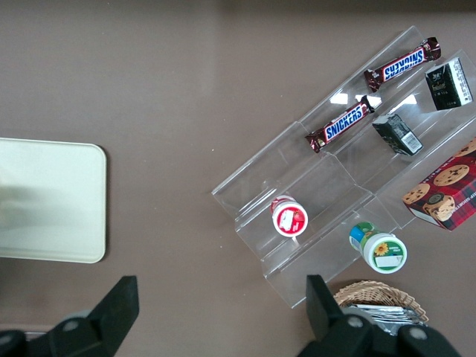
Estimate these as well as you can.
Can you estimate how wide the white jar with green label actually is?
roughly 1.9 in

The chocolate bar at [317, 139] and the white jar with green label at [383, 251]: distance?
roughly 8.9 in

